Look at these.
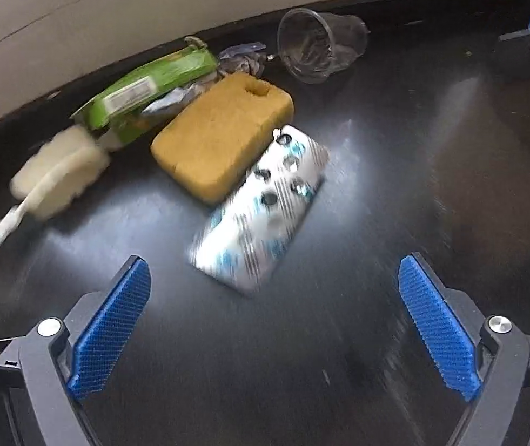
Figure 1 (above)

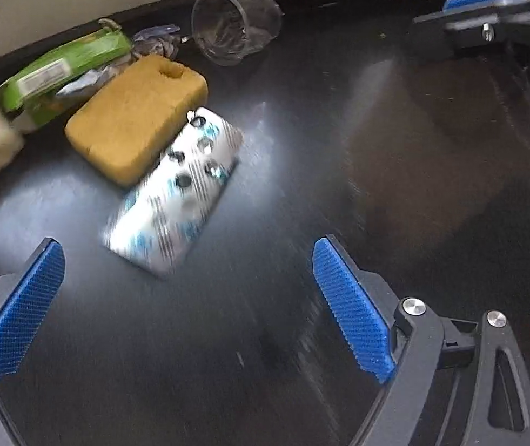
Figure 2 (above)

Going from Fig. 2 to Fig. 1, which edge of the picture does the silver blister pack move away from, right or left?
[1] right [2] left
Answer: [2] left
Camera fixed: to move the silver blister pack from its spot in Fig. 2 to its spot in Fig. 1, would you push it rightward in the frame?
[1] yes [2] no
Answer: [1] yes
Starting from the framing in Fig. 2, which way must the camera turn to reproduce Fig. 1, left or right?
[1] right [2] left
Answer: [2] left
